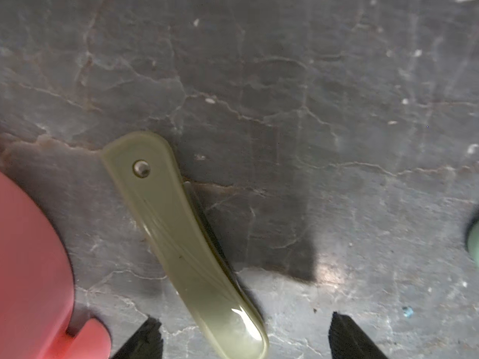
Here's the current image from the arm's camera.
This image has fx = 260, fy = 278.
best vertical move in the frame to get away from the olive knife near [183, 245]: down
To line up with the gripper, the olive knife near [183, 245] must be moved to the right in this image.
